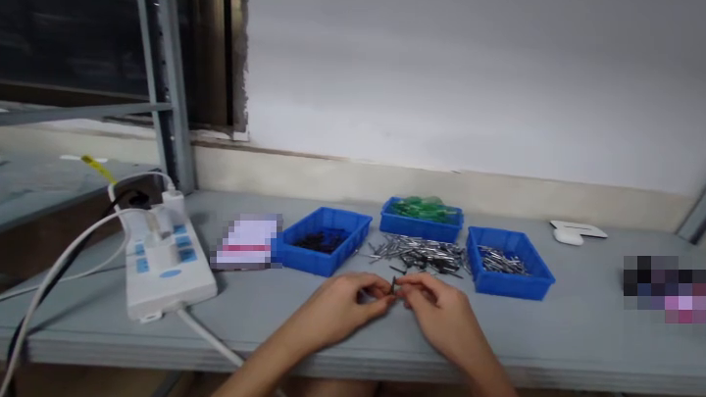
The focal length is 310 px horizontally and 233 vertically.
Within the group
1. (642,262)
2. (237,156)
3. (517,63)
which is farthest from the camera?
(237,156)

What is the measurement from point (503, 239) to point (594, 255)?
0.21m

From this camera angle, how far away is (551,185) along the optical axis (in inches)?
24.26

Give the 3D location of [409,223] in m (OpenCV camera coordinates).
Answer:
(0.103, 0.057, 0.543)

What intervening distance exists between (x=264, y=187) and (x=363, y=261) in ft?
1.12

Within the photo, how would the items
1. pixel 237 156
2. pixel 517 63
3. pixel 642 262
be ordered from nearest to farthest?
pixel 642 262
pixel 517 63
pixel 237 156

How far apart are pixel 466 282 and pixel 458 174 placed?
294mm

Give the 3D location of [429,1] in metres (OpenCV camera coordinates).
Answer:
(0.136, -0.473, 0.490)

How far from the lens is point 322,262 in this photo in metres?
0.42

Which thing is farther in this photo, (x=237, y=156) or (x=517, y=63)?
(x=237, y=156)

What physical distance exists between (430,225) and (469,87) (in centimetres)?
36.0

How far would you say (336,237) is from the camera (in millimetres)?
532

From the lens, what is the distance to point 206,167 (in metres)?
0.70

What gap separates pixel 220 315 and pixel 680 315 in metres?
0.60

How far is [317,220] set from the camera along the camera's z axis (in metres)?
0.55

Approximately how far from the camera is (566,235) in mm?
563

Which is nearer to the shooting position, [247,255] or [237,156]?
[247,255]

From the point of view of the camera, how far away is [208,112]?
0.65 meters

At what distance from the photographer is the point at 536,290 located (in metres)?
0.39

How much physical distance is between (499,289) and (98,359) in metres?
0.48

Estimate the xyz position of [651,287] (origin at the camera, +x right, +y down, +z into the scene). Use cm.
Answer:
(43.3, 17.3, 40.9)

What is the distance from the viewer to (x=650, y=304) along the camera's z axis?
417 mm
